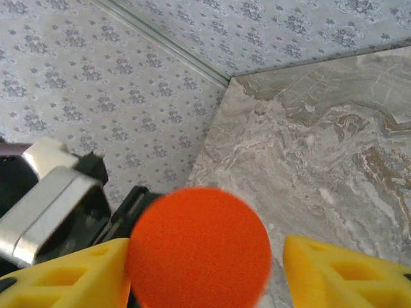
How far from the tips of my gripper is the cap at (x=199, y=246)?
about 0.7 centimeters
